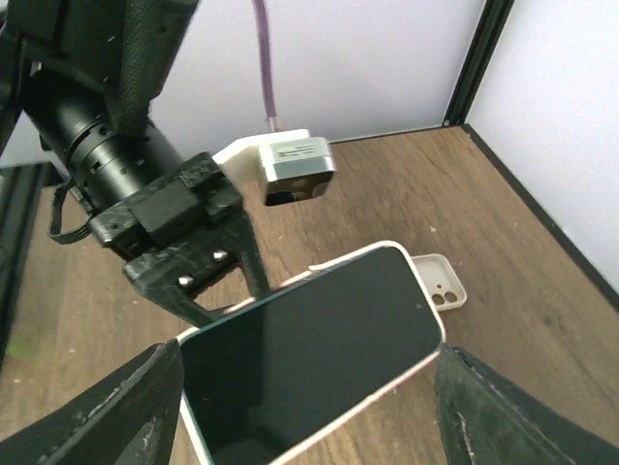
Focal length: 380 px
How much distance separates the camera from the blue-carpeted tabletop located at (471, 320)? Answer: This photo doesn't show any blue-carpeted tabletop.
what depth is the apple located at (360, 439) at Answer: I'd need a view that shows the apple, and this one doesn't.
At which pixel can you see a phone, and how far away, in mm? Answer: (309, 359), 195 millimetres
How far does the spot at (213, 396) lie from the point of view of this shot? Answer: 172 millimetres, roughly.
